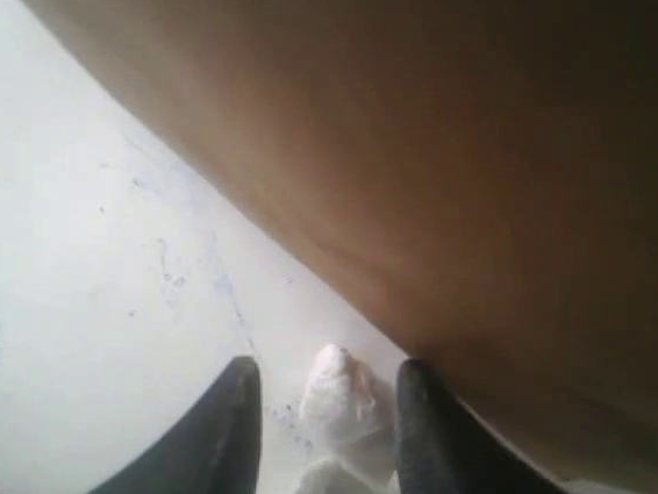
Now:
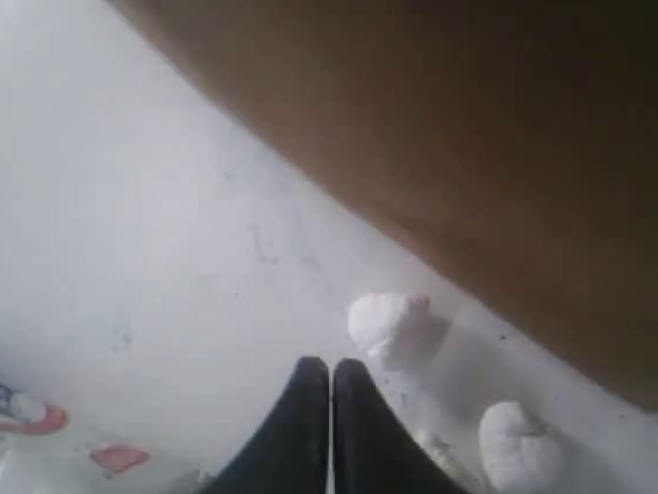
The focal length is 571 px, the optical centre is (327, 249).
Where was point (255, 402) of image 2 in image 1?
[138, 441]
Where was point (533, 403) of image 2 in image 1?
hidden
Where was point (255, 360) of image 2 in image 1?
[143, 393]
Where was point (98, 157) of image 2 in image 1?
out of view
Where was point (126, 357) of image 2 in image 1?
out of view
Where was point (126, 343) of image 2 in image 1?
out of view
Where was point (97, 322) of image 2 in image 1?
out of view
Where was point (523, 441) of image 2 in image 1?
out of view
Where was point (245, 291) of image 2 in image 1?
[142, 312]
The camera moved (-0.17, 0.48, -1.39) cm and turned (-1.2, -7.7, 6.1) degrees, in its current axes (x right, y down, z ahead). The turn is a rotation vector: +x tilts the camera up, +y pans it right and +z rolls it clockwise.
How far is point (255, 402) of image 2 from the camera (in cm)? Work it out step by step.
Same point in image 1: (138, 441)
Lens distortion: small
With the camera's turn undone = (138, 441) rotated by (1.2, 7.7, -6.1) degrees = (241, 436)
Parallax in y = 436 − 402 = 34 px
Pixels from centre = 436 − 249 = 187 px
Depth = (focal length × move down − pixels from centre × move ahead) ÷ parallax = (571 × 0.48 − 187 × (-1.39)) ÷ 34 = (274.08 − (-259.93)) ÷ 34 = 534.01 ÷ 34 = 15.7 cm
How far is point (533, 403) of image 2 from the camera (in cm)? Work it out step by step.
Same point in image 1: hidden, so can't triangulate
Estimated depth ≈ 14.8 cm
